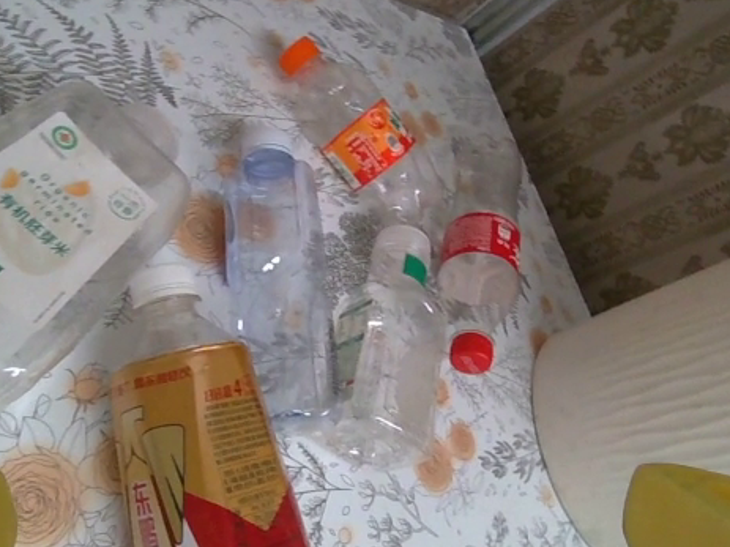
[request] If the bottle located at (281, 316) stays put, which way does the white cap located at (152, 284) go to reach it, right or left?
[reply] Right.
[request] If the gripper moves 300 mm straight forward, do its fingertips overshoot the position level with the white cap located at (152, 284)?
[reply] Yes.
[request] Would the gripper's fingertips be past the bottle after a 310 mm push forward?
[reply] Yes.
